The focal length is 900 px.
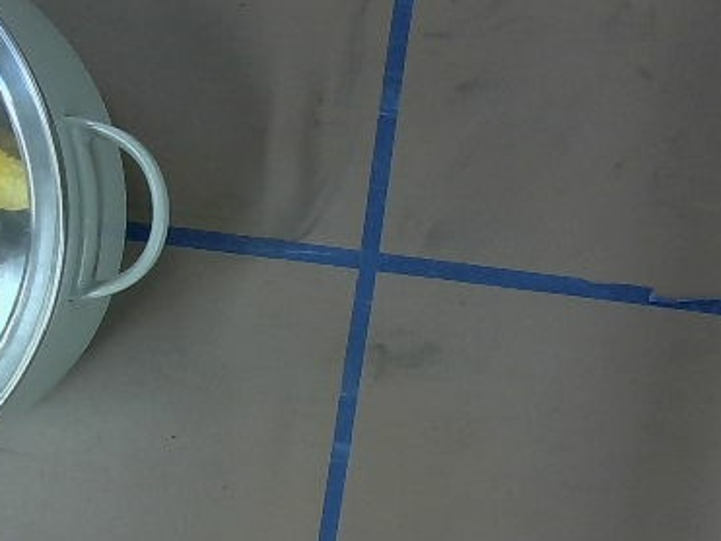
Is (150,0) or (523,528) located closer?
(150,0)

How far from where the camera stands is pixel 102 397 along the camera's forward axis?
1.577ft

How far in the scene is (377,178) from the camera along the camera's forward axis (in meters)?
0.482

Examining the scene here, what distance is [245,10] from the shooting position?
0.468 m

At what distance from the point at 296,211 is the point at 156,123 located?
8.6cm

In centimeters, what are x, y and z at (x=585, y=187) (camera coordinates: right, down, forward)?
(11.9, -4.4, 49.1)

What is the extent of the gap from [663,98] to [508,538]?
253mm

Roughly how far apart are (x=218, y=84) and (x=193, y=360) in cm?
14.7

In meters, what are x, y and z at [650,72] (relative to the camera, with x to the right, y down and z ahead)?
(0.151, -0.103, 0.488)

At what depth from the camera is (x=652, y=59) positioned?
1.599 ft

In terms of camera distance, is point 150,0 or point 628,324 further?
point 628,324

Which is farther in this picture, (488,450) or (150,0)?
(488,450)

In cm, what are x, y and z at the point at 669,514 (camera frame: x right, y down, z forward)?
(17.4, 13.8, 51.3)

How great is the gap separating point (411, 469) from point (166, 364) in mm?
148

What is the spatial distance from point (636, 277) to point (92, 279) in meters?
0.289

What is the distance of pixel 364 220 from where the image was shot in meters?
0.483

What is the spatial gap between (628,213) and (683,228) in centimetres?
3.1

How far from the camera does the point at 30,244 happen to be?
34.8 cm

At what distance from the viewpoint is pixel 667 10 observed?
0.486m

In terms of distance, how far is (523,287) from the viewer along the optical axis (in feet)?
1.620

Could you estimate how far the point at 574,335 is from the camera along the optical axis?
499 millimetres
